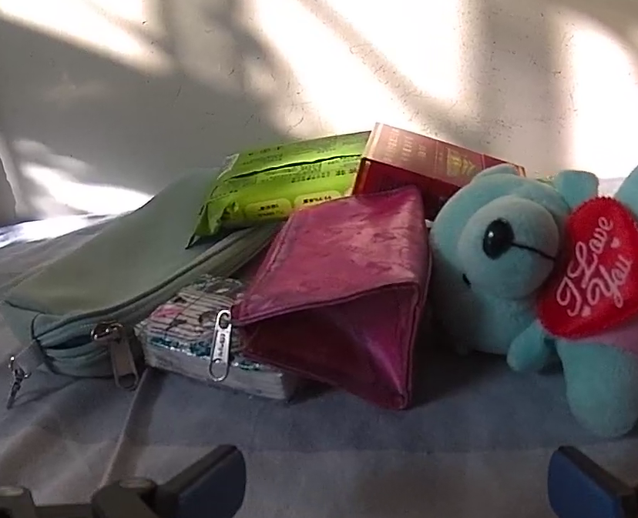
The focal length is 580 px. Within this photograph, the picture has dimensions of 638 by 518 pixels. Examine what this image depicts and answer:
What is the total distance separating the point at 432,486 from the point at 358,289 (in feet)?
0.226

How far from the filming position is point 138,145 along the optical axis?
1.599 ft

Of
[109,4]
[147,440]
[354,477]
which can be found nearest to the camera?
[354,477]

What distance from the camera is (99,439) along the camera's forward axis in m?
0.214

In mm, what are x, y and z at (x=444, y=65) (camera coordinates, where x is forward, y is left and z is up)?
(422, -94, 153)

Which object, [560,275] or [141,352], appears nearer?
[560,275]

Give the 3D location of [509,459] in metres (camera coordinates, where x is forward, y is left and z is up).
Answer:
(0.174, -0.062, -0.066)

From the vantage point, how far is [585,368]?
17.2 centimetres

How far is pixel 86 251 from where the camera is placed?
323 mm

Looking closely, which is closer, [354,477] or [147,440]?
[354,477]

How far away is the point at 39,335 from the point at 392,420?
16.4 centimetres

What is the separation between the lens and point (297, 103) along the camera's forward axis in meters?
0.453

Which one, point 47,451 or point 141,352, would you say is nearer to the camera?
point 47,451

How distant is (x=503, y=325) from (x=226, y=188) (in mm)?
197

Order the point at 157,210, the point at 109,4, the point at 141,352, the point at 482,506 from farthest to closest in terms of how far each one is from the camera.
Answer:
the point at 109,4
the point at 157,210
the point at 141,352
the point at 482,506

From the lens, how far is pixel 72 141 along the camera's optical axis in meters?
0.492

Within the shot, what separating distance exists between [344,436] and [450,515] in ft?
0.171

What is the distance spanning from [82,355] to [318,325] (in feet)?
0.367

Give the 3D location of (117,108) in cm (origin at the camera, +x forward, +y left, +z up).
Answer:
(47.4, 17.8, 13.4)

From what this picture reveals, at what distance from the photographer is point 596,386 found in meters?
0.167

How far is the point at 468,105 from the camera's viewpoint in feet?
1.422

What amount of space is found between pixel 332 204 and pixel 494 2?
0.242 metres

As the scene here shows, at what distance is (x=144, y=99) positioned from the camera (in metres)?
0.467
